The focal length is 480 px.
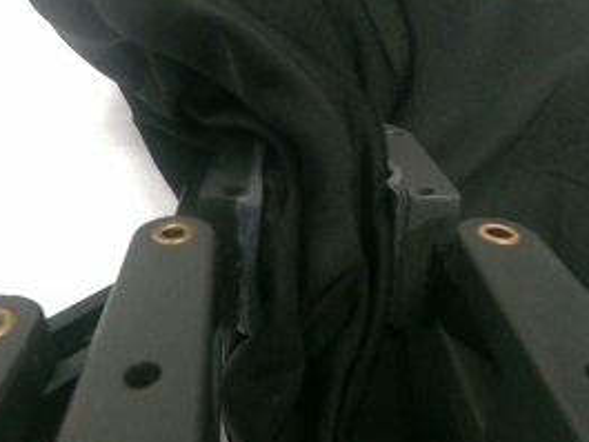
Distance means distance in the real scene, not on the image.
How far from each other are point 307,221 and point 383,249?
1.4 centimetres

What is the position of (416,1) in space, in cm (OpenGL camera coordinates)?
(3.3, 6.0, -13.0)

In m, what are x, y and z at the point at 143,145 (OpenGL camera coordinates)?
(-0.038, 0.019, -0.120)

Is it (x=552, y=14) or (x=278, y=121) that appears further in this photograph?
(x=552, y=14)

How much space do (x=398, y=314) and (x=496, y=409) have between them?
0.090 ft

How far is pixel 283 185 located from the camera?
8.6cm

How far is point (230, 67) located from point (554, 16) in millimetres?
104

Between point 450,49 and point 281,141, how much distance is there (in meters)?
0.065

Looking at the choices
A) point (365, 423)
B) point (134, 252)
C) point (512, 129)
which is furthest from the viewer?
point (512, 129)

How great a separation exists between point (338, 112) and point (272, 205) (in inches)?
0.90

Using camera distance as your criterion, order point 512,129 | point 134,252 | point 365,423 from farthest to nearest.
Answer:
point 512,129 → point 365,423 → point 134,252

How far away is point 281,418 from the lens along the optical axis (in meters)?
0.083

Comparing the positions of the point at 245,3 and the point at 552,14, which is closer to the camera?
the point at 245,3

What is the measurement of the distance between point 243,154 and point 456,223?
3.9cm

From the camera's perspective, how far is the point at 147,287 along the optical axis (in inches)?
2.43

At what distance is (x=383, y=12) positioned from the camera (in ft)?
0.407

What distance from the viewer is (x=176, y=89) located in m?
0.095

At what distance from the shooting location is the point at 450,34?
12.7 centimetres

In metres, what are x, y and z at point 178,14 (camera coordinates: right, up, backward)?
(-0.020, 0.036, -0.081)

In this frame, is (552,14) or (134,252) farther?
(552,14)

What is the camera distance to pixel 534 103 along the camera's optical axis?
120mm

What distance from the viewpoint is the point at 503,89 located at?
12.3 centimetres

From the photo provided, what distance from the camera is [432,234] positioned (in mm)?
79
